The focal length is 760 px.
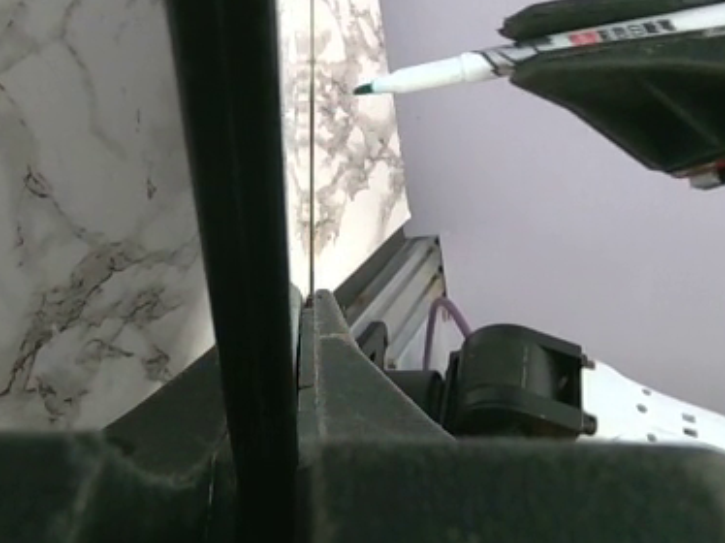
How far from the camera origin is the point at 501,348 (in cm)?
46.5

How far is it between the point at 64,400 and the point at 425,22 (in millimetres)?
546

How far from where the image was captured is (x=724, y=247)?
71.2 cm

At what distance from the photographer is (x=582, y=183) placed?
0.719m

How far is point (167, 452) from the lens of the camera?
7.4cm

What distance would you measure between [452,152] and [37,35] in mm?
525

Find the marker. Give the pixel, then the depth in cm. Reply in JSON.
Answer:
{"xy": [572, 47], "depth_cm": 22.5}

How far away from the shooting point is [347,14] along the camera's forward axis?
0.587m

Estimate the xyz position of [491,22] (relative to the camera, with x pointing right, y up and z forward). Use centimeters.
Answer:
(11.9, 22.9, 68.9)

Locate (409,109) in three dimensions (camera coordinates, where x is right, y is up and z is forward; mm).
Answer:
(46, 158, 734)

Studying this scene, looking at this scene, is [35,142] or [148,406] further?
[35,142]

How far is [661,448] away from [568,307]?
75.8 centimetres

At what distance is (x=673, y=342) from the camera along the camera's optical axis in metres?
0.757

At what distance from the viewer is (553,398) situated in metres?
0.443

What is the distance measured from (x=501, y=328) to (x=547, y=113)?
302 millimetres

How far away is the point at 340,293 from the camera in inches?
21.30

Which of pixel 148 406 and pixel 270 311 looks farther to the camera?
pixel 148 406

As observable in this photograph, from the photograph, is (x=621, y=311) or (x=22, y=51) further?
(x=621, y=311)
